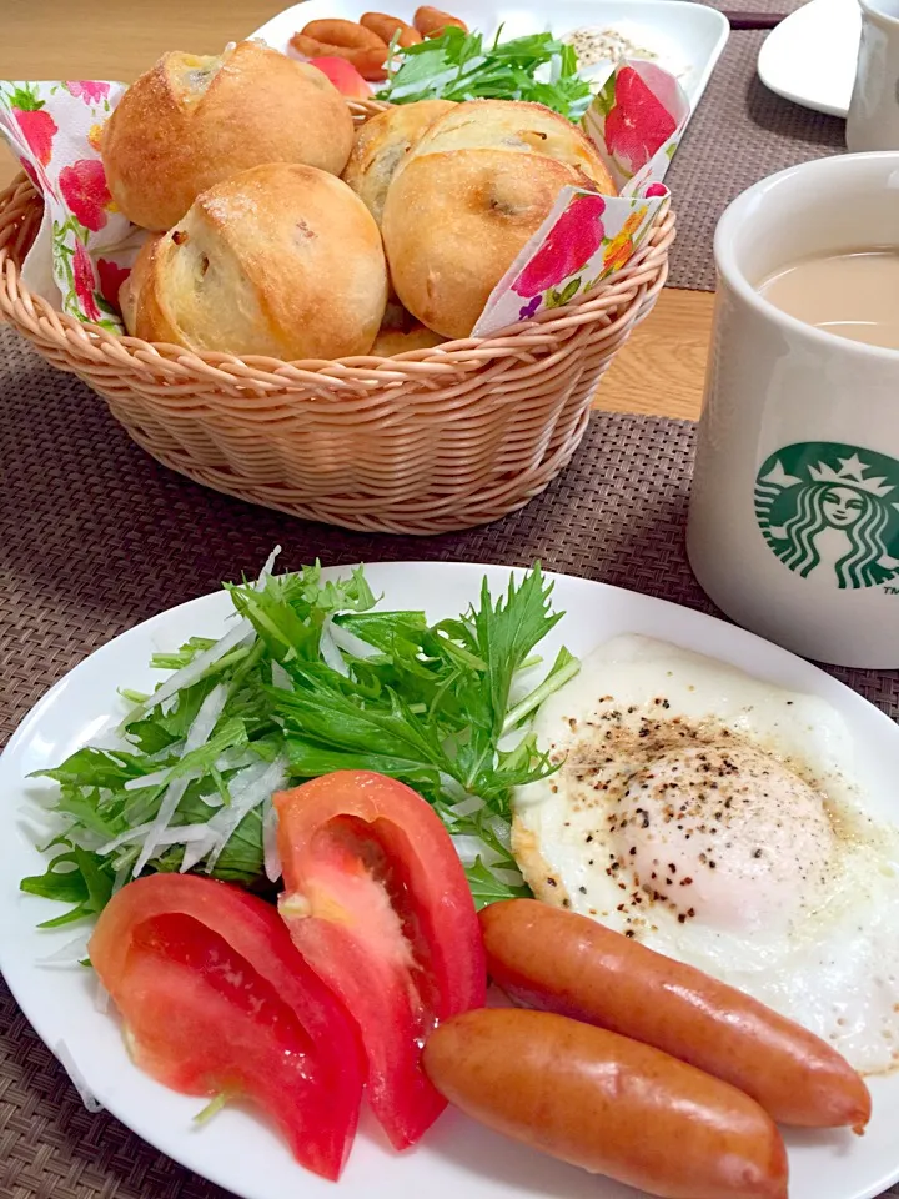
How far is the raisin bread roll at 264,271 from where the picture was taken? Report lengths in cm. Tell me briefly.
About 43.2cm.
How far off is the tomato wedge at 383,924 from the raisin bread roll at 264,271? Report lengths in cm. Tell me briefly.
About 17.9cm apart.
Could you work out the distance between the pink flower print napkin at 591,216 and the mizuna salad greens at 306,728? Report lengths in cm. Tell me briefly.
About 14.7cm.
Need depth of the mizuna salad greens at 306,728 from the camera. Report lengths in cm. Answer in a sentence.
The depth is 38.9cm.
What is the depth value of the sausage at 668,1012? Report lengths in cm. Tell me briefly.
Approximately 34.0cm.
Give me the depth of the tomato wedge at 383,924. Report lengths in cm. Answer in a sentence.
I'd estimate 35.9cm.
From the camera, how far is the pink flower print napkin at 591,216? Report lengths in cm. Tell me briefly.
40.8cm from the camera.
